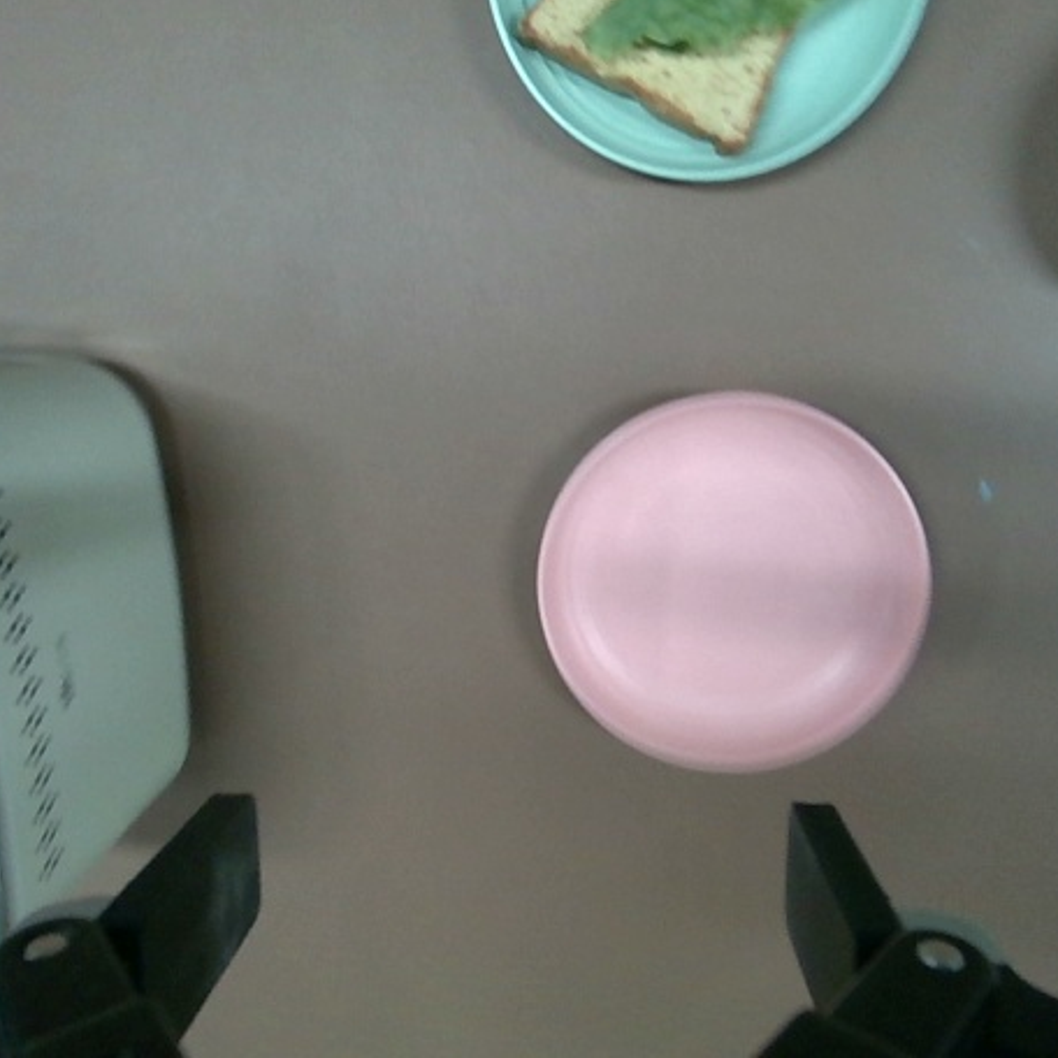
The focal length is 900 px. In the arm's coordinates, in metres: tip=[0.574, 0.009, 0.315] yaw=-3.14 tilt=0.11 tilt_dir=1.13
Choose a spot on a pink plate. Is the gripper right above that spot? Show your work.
Pink plate: at (736, 560)
Going straight down, the gripper lands at: (589, 517)
Error right in the image ≈ 0.078 m
Error up in the image ≈ -0.025 m
Image right, in the arm's axes = (cos(yaw), sin(yaw)) = (cos(-3.14), sin(-3.14)) = (-1.000, -0.002)
Image up, in the arm's axes = (-sin(yaw), cos(yaw)) = (0.002, -1.000)
Move = error right × image right + error up × image up = 0.078 × (-1.000, -0.002) + (-0.025) × (0.002, -1.000) = (-0.078, 0.025) m
New position = tip + move = (0.574, 0.009) + (-0.078, 0.025) = (0.496, 0.034) m
Distance to move = √((-0.078)² + 0.025²) = 0.082 m
Lined up (within 0.02 m)? 0.082 ≥ 0.02, so no
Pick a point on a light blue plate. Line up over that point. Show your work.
Light blue plate: at (843, 59)
Going straight down, the gripper lands at: (589, 517)
Error right in the image ≈ 0.122 m
Error up in the image ≈ 0.219 m
Image right, in the arm's axes = (cos(yaw), sin(yaw)) = (cos(-3.14), sin(-3.14)) = (-1.000, -0.002)
Image up, in the arm's axes = (-sin(yaw), cos(yaw)) = (0.002, -1.000)
Move = error right × image right + error up × image up = 0.122 × (-1.000, -0.002) + 0.219 × (0.002, -1.000) = (-0.122, -0.219) m
New position = tip + move = (0.574, 0.009) + (-0.122, -0.219) = (0.452, -0.210) m
Distance to move = √((-0.122)² + (-0.219)²) = 0.251 m
Lined up before moving (within 0.02 m)? 0.251 ≥ 0.02, so no
